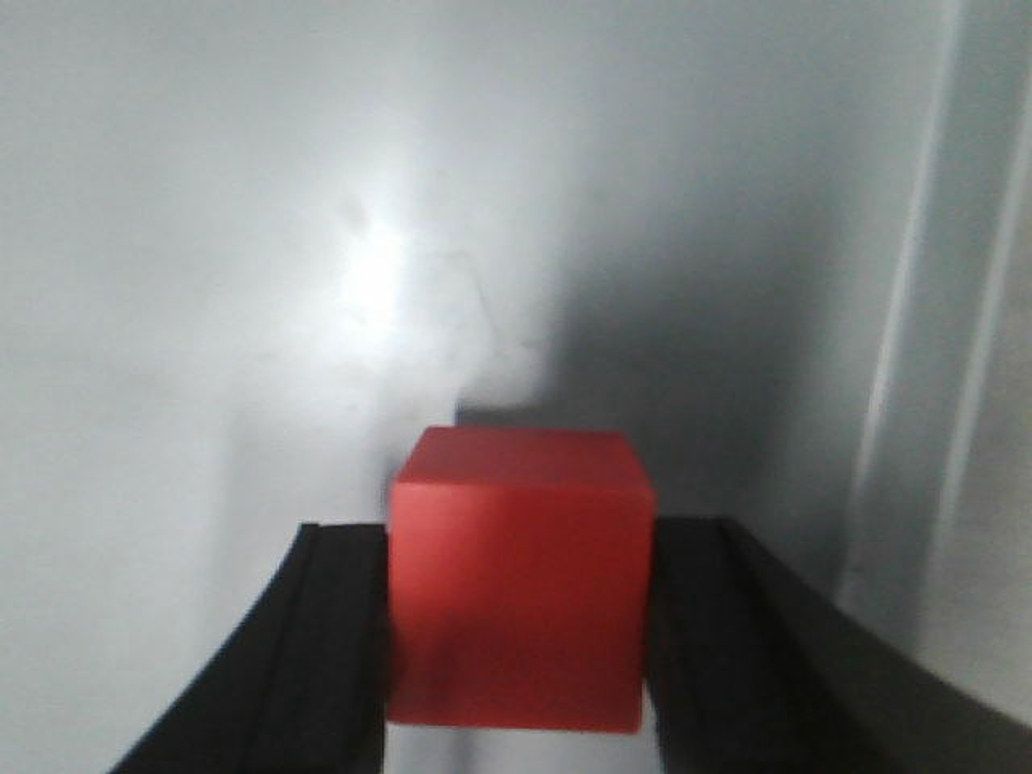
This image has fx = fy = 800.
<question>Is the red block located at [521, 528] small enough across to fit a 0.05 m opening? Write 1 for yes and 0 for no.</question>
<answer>1</answer>
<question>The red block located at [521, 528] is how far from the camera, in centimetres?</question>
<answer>10.1</answer>
